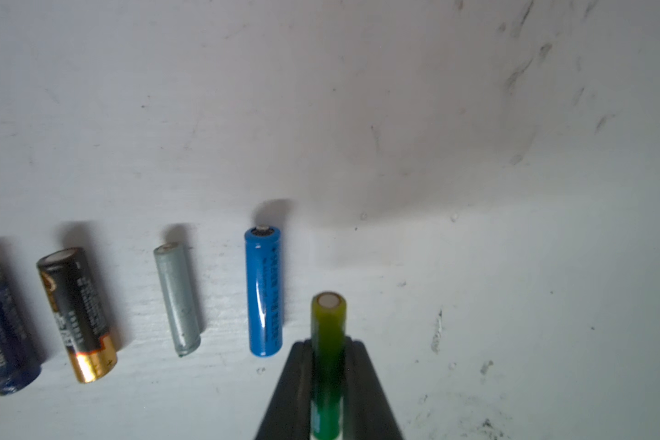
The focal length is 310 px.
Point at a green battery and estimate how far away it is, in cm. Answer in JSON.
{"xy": [327, 304], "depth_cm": 8.3}
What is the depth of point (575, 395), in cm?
16.2
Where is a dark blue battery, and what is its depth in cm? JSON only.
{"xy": [260, 237], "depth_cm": 11.5}
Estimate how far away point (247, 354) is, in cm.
13.9
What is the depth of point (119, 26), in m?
0.106
